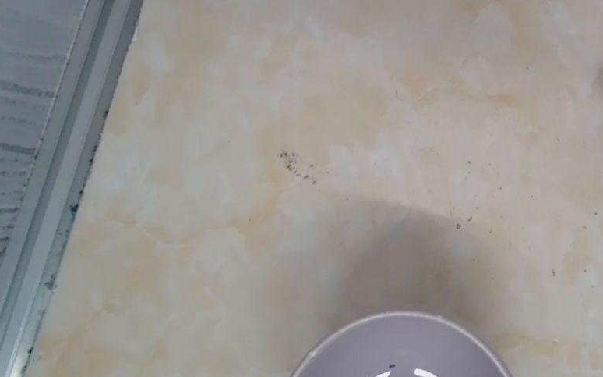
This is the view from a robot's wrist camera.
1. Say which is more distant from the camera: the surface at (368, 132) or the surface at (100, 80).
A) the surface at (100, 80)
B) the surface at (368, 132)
A
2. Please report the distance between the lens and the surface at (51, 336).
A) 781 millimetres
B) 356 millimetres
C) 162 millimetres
B
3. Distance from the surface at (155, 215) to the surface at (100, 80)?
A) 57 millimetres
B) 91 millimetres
B
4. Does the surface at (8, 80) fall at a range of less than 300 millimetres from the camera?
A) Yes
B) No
B
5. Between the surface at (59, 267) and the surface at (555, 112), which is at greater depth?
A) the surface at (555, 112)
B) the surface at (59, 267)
B
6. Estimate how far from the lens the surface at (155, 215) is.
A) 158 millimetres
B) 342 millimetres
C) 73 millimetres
B
